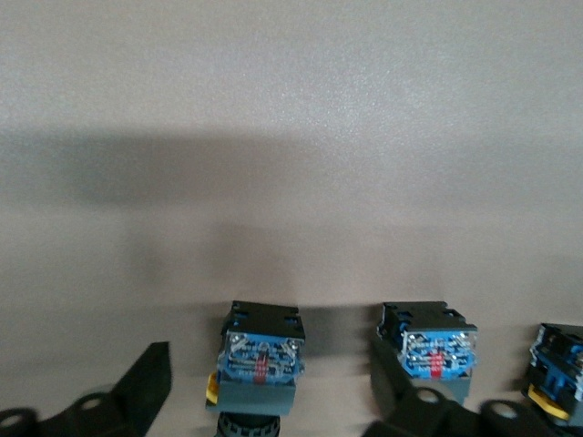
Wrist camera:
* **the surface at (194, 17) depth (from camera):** 13.4 cm
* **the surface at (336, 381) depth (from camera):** 17.9 cm
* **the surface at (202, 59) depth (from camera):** 13.8 cm
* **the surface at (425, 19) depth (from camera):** 14.1 cm
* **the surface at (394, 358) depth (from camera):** 13.1 cm
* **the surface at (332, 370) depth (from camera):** 17.7 cm
